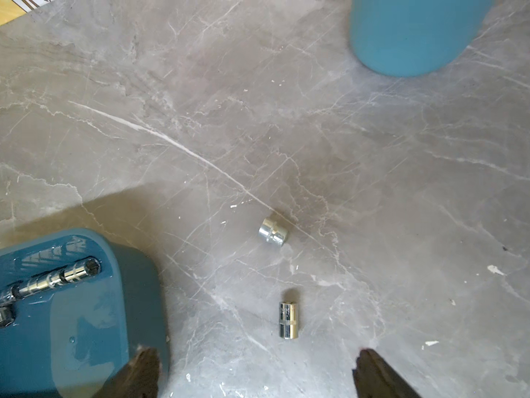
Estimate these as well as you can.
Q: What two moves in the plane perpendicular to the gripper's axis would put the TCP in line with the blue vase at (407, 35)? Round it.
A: The in-plane displacement from the gripper axis to the blue vase at (407, 35) amounts to 0.12m to the right and 0.12m up.
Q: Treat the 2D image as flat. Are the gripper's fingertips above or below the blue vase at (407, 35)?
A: The gripper's fingertips appear below the blue vase at (407, 35) in the 2D image.
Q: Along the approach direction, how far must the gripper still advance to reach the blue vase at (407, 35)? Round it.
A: 0.16m.
